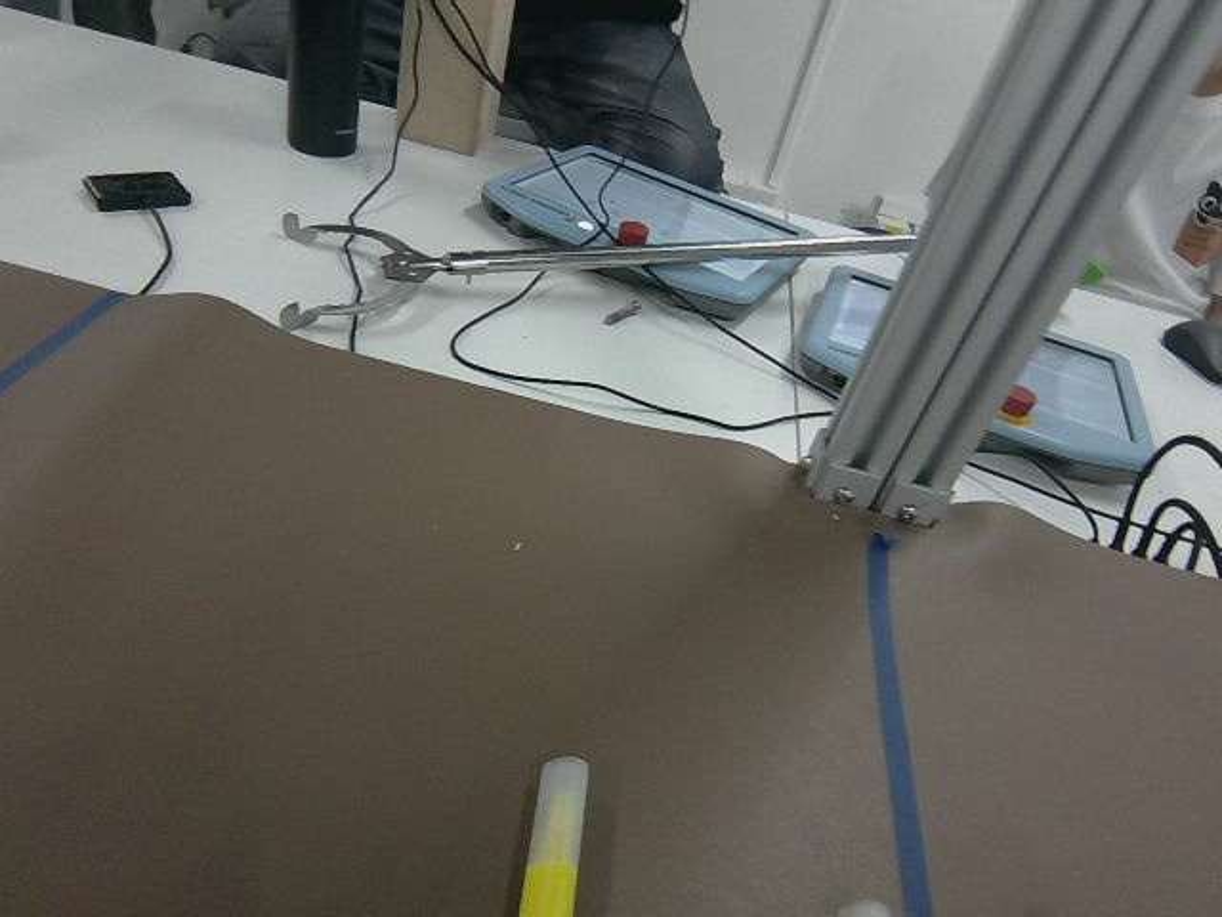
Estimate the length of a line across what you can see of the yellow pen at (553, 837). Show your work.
Actual span ≈ 1.5 cm
Edges: (531, 835), (581, 840)
Span in the image = √((581 − 531)² + (840 − 835)²) = 50 px
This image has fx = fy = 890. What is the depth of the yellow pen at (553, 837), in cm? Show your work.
Distance = focal length × actual span ÷ span in the image = 890 × 1.5 ÷ 50 = 26.7 cm
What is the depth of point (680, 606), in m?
0.370
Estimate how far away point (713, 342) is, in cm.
77.9
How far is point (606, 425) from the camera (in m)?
0.459
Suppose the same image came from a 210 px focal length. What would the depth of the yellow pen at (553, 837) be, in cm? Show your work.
Distance = focal length × actual span ÷ span in the image = 210 × 1.5 ÷ 50 = 6.3 cm
